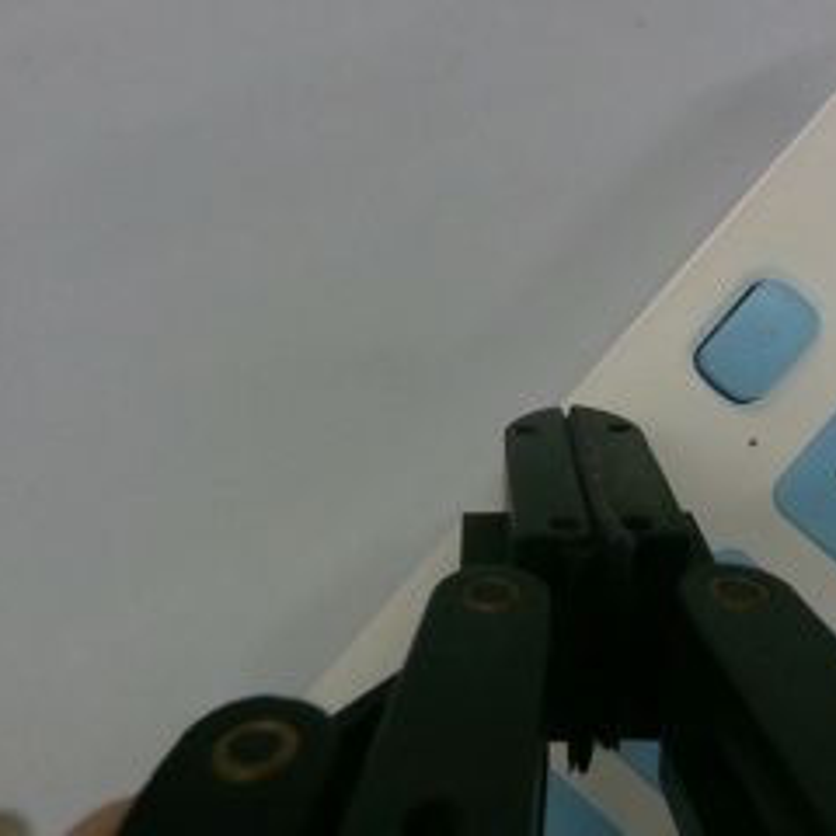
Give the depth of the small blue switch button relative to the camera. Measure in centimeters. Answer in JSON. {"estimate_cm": 11.0}
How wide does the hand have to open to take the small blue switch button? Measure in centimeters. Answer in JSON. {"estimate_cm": 1.2}
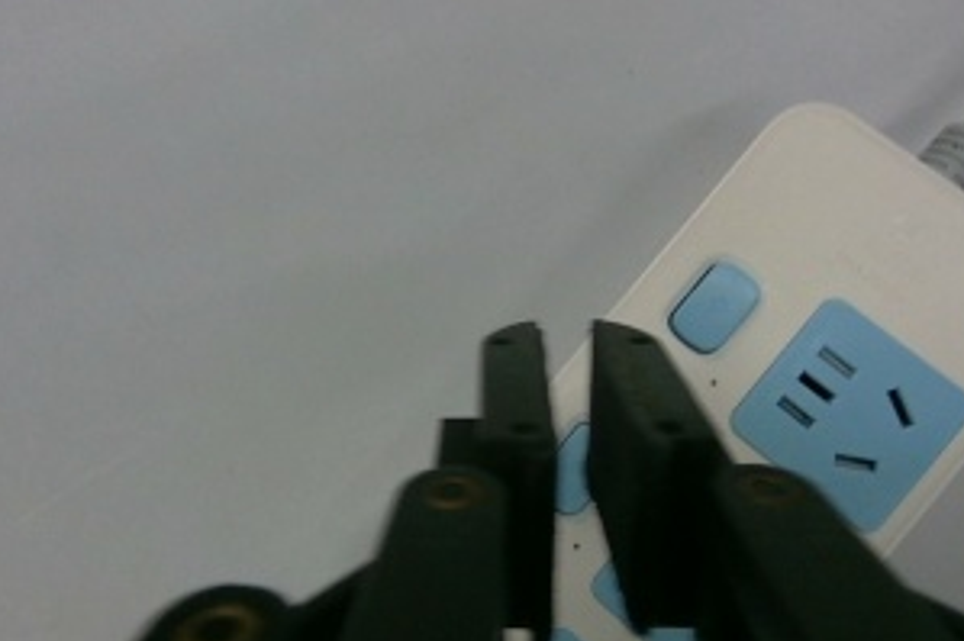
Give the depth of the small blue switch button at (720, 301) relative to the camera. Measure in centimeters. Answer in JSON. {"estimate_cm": 14.0}
